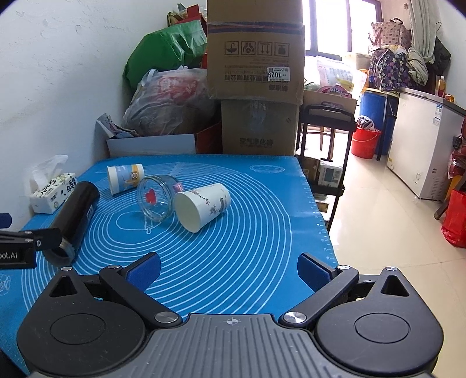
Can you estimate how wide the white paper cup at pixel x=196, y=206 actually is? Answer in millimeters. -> 58
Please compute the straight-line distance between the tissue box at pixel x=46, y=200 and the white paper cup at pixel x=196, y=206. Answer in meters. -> 0.400
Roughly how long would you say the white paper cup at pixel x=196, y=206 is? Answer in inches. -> 3.8
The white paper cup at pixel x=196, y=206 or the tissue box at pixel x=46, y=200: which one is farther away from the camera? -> tissue box
